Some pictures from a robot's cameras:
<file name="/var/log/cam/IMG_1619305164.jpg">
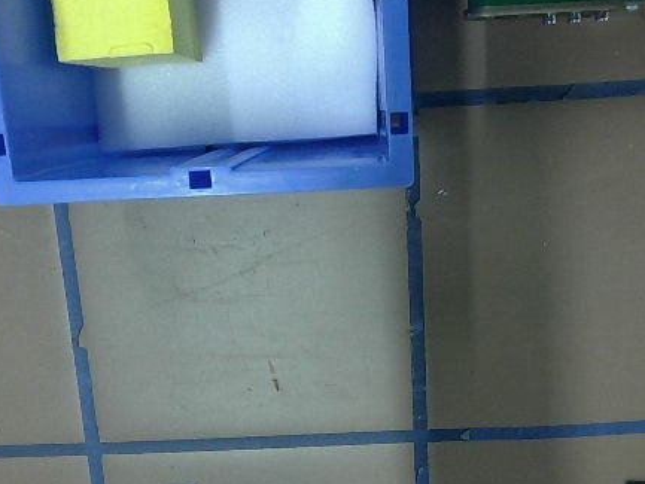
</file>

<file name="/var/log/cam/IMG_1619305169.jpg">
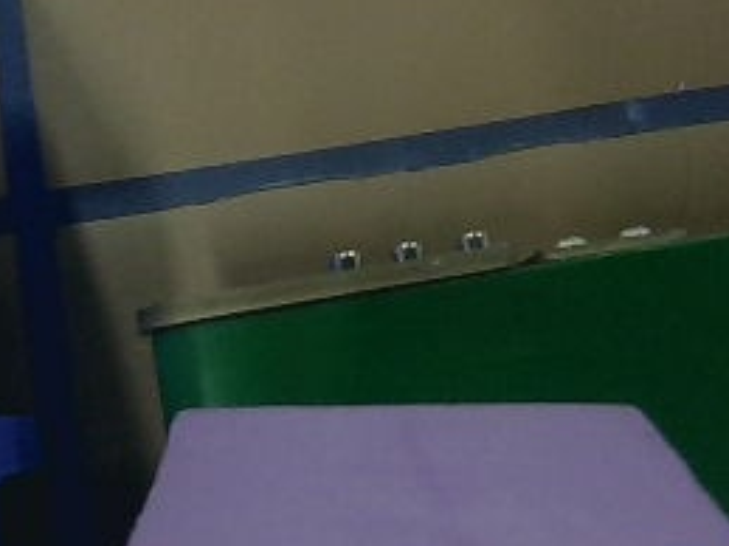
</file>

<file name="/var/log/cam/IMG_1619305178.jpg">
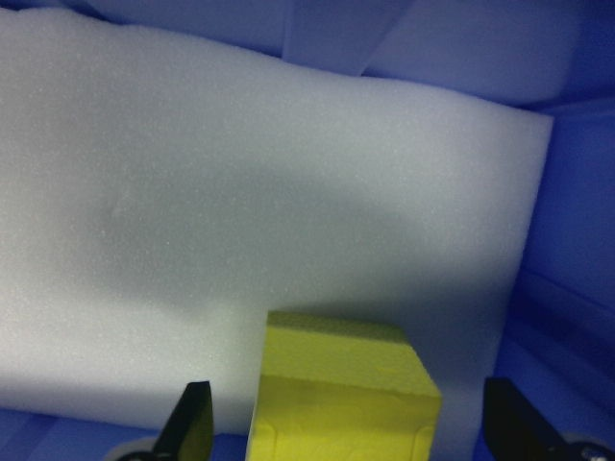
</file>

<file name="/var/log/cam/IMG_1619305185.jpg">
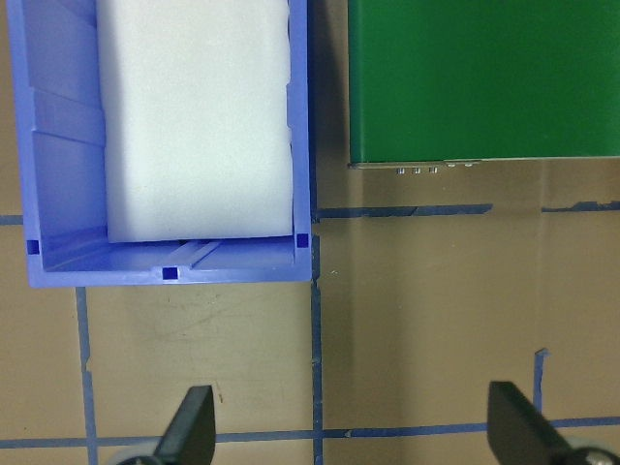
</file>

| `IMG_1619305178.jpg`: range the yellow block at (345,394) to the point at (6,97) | 174 millimeters |
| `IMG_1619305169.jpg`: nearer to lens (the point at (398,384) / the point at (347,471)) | the point at (347,471) |
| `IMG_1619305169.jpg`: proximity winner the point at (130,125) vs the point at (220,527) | the point at (220,527) |
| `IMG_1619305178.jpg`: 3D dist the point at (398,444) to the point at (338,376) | 31 millimeters |
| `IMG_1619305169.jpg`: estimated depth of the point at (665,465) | 144 millimeters |
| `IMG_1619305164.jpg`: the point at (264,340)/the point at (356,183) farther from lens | the point at (264,340) |
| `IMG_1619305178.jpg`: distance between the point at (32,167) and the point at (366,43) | 143 millimeters |
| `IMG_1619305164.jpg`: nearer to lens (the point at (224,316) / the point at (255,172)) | the point at (255,172) |
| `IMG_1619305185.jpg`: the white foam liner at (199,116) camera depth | 413 millimeters |
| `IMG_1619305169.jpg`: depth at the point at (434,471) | 142 millimeters |
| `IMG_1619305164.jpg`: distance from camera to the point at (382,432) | 500 millimeters |
